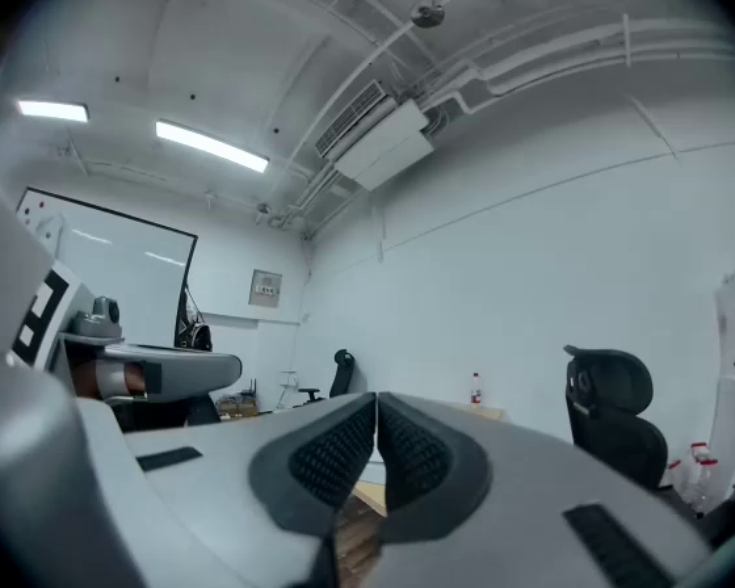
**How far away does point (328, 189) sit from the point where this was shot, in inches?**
Close to 98.0 in.

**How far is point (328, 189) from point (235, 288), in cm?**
Roughly 194.3 cm in a straight line.

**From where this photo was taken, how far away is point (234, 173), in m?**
Its depth is about 2.175 m.

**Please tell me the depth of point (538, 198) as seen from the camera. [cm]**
Depth: 101.2 cm.

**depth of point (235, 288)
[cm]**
Estimated at 264.8 cm.

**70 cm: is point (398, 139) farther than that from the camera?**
Yes.

